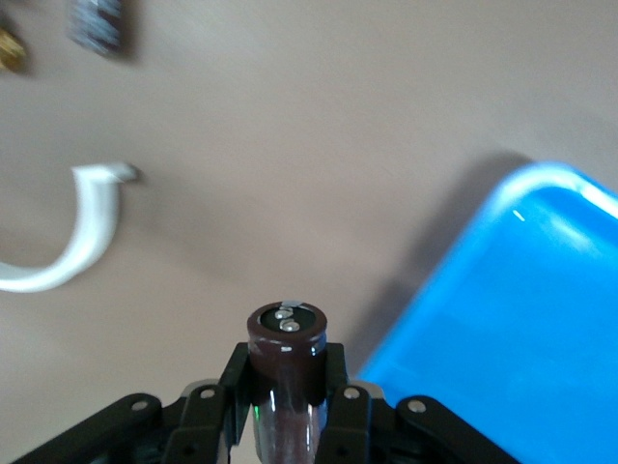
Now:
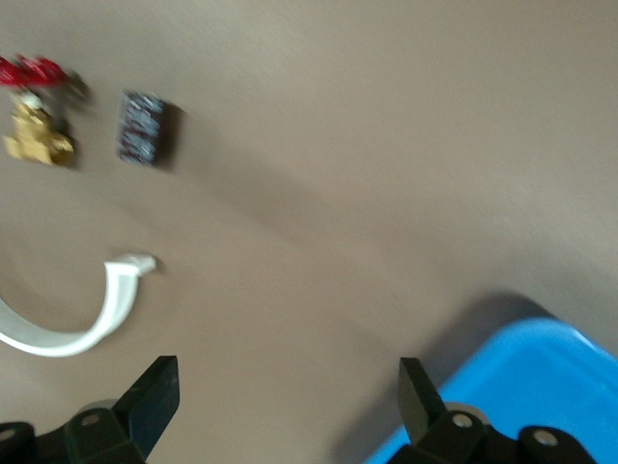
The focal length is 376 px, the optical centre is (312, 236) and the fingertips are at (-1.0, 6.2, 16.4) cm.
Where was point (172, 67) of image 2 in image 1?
out of view
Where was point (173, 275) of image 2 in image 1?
[152, 183]
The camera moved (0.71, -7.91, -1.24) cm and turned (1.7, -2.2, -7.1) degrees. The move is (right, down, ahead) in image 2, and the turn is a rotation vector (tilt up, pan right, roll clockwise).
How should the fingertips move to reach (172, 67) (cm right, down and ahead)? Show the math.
In image 1: out of view, so can't triangulate
Depth by eye ≈ 26.7 cm
Right of the camera = (x - centre x) * depth / focal length = (172 - 312) * 26.7 / 376 = -9.9 cm
Down from the camera = (y - centre y) * depth / focal length = (67 - 236) * 26.7 / 376 = -12.0 cm
Offset = (right, down, depth) - fingertips = (-9.9, -12.0, 26.7) - (-1.0, 6.2, 16.4) = (-8.9, -18.2, 10.3) cm
Between the fingers? no
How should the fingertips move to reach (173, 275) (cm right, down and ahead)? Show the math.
In image 1: (152, 183)
Lens distortion: small
Without the rotation = (152, 183) rotated by (-1.7, 2.2, 7.1) degrees = (176, 177)
Disparity in y = 177 - 275 = -98 px
Pixels from centre = 177 - 236 = -59 px
Depth = (focal length * move down - pixels from centre * move ahead) / disparity = (376 * (-7.91) - (-59) * (-1.24)) / (-98) = (-2974.16 - 73.16) / (-98) = -3047.32 / (-98) = 31.1 cm
Right of the camera = (x - centre x) * depth / focal length = (173 - 312) * 31.1 / 376 = -11.5 cm
Down from the camera = (y - centre y) * depth / focal length = (275 - 236) * 31.1 / 376 = 3.2 cm
Offset = (right, down, depth) - fingertips = (-11.5, 3.2, 31.1) - (-1.0, 6.2, 16.4) = (-10.5, -3.0, 14.7) cm
Between the fingers? no
